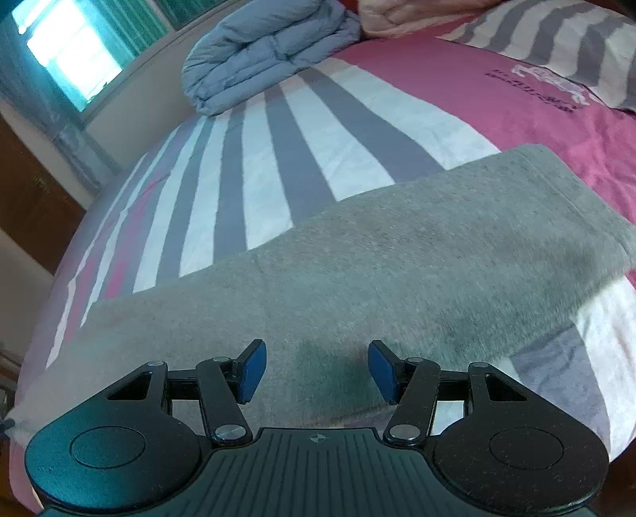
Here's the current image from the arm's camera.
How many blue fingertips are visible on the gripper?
Two blue fingertips
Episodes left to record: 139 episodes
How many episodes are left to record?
There are 139 episodes left to record.
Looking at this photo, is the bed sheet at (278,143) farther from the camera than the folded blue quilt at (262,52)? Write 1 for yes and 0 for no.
0
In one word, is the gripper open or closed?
Open
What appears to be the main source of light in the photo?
Daylight from the window
